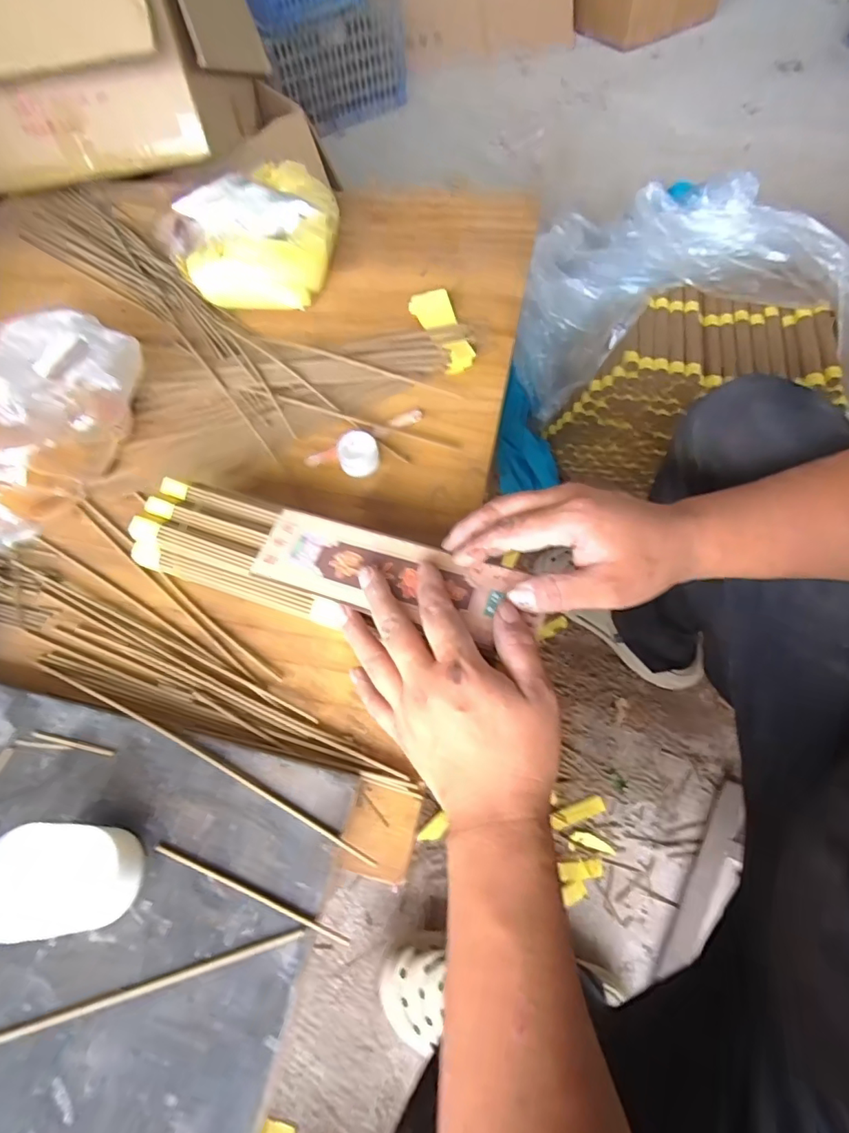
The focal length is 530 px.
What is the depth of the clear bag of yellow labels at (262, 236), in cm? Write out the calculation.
Endpoints: (162, 232), (337, 232)
Actual span ≈ 20.8 cm
Apparent span = 337 - 162 = 175 px
Distance = focal length × actual span / apparent span = 530 × 20.8 / 175 = 63.0 cm
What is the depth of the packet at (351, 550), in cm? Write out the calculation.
Endpoints: (265, 541), (496, 609)
Actual span ≈ 17.3 cm
Apparent span = √((496 - 265)² + (609 - 541)²) = 241 px
Distance = focal length × actual span / apparent span = 530 × 17.3 / 241 = 38.0 cm
